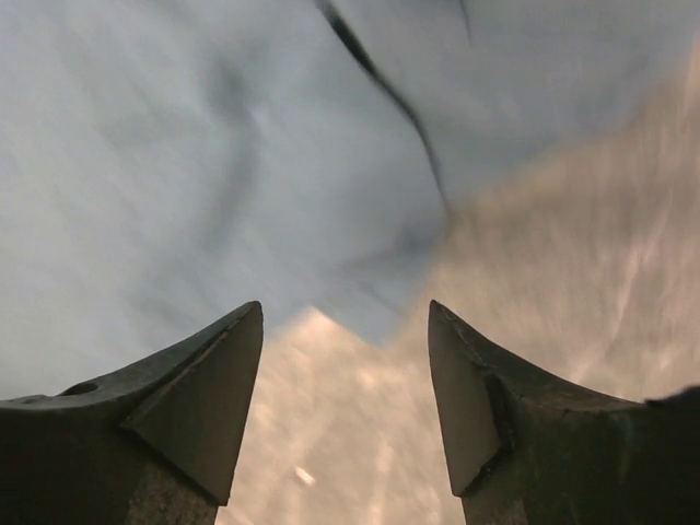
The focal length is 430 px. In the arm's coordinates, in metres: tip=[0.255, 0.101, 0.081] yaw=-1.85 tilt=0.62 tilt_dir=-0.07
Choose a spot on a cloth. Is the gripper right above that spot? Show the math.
Cloth: pixel (205, 159)
Spot straight below the gripper: (370, 259)
Error right in the picture ≈ -0.083 m
Error up in the picture ≈ 0.049 m
Picture right, in the arm's axes = (cos(yaw), sin(yaw)) = (cos(-1.85), sin(-1.85)) = (-0.276, -0.961)
Picture up, in the arm's axes = (-sin(yaw), cos(yaw)) = (0.961, -0.276)
Move = error right × picture right + error up × picture up = -0.083 × (-0.276, -0.961) + 0.049 × (0.961, -0.276) = (0.070, 0.066) m
New position = tip + move = (0.255, 0.101) + (0.070, 0.066) = (0.325, 0.167) m
Length of the move = √(0.070² + 0.066²) = 0.096 m
Lined up (within 0.02 m)? 0.096 ≥ 0.02, so no
